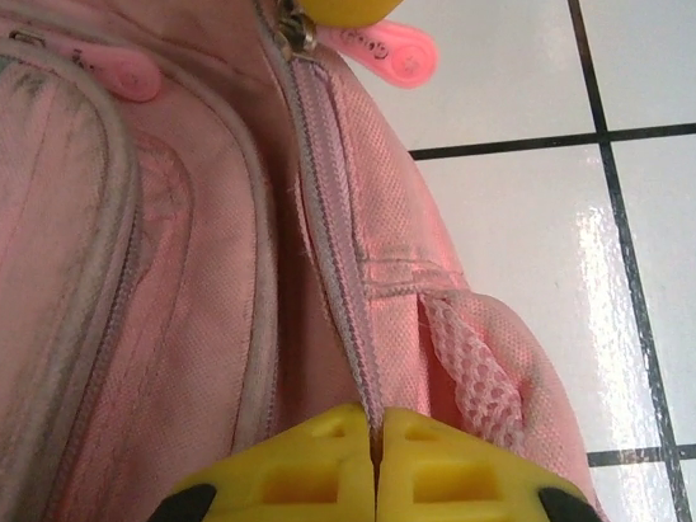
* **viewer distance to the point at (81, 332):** 10.0 cm
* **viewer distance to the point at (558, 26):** 17.5 cm
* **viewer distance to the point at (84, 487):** 10.3 cm
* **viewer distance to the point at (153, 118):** 13.3 cm
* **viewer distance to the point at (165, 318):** 11.0 cm
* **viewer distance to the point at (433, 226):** 11.4 cm
